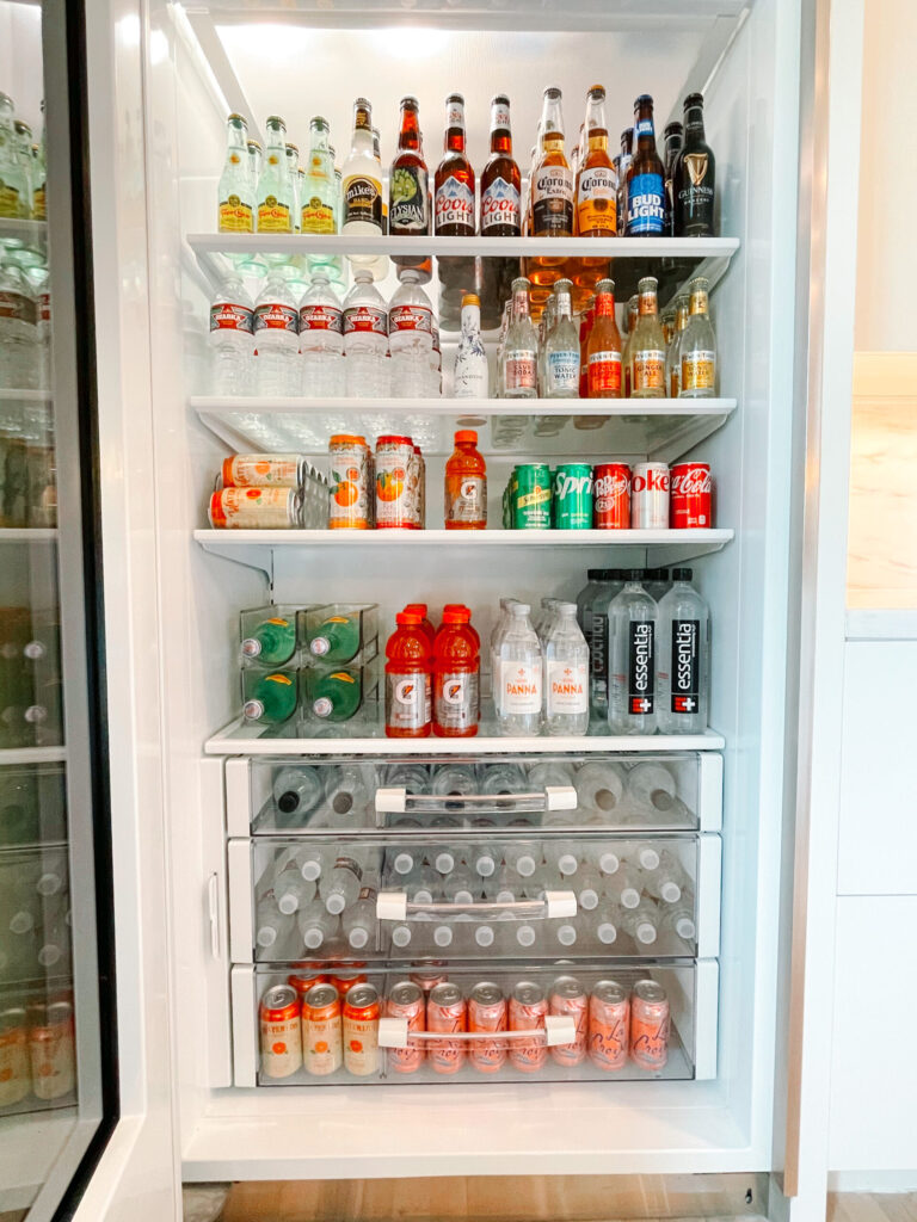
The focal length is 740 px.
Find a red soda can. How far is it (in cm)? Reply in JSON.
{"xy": [487, 1022], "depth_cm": 113.6}
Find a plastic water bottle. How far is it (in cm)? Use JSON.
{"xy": [632, 660], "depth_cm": 115.6}
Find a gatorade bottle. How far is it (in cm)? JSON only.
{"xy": [456, 676], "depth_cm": 112.7}
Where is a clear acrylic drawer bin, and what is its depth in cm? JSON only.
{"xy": [475, 792], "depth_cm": 115.7}
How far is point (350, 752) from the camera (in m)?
1.10
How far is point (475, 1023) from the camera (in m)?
1.14
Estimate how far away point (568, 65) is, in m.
1.19
